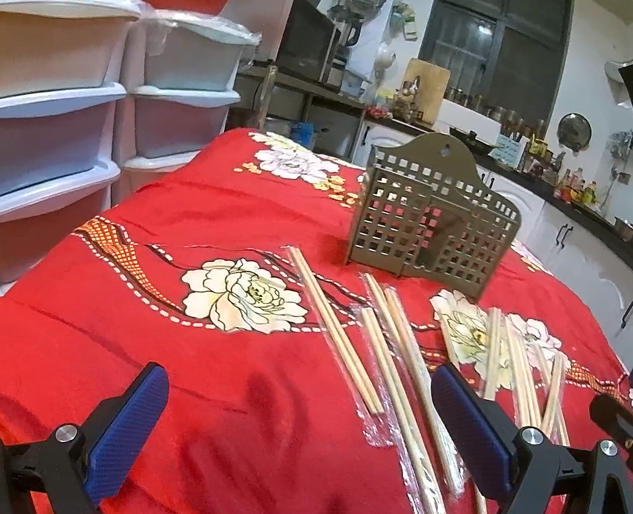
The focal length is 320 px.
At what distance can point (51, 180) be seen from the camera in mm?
416

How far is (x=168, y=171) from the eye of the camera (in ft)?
2.120

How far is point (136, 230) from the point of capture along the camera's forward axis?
0.921ft

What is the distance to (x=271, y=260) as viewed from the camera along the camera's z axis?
0.964ft

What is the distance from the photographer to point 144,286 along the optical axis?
215mm

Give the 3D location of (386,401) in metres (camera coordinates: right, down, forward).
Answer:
(0.045, 0.090, 0.186)

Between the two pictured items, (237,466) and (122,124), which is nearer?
(237,466)

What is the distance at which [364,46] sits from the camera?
6.106ft

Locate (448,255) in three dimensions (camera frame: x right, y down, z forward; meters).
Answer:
(0.142, -0.003, 0.327)

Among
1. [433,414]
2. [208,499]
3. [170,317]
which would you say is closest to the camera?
[208,499]

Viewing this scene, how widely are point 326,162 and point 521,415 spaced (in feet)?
1.864

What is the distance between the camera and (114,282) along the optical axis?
207mm

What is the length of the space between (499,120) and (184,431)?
2.631 metres

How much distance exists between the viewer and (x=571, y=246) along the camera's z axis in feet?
3.826

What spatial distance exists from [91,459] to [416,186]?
31.2 centimetres

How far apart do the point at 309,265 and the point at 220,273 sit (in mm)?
89

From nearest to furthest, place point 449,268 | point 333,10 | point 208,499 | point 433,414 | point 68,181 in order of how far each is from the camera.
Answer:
point 208,499, point 433,414, point 449,268, point 68,181, point 333,10

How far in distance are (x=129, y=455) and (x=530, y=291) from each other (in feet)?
1.654

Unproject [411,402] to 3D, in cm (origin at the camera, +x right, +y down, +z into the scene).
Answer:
(6.4, 9.3, 18.9)

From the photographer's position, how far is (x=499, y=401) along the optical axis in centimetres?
20.9

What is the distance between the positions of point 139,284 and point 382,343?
0.189 m

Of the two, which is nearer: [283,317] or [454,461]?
[454,461]

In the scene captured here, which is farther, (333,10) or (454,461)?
(333,10)
